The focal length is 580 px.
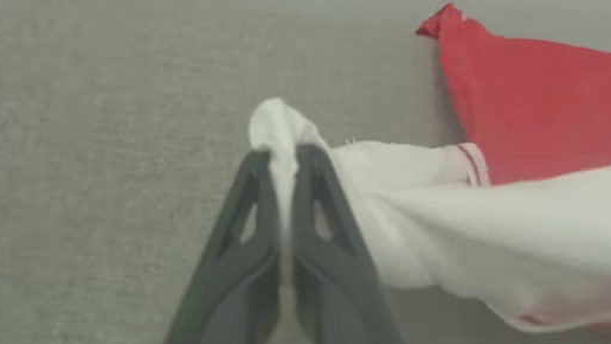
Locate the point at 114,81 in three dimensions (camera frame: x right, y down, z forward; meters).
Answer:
(-0.083, -0.040, 0.251)

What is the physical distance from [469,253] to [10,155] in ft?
0.550

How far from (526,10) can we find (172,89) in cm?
38.9

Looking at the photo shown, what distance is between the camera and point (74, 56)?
25.7cm

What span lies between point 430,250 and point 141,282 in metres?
0.105

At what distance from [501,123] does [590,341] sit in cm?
12.3

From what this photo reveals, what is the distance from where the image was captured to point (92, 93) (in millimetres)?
242

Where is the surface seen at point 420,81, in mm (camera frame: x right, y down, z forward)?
(62, -50, 312)

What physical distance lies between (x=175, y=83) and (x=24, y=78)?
0.203ft

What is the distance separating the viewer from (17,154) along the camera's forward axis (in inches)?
8.30

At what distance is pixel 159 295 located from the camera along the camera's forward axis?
0.188 m

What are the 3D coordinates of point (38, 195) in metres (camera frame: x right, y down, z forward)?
(-0.092, 0.008, 0.202)

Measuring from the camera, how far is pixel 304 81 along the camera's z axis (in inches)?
11.25

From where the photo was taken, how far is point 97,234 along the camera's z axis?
197 mm

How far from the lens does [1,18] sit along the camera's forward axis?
0.870 ft

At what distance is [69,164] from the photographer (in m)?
0.214

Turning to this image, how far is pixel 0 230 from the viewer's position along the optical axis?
0.622 feet
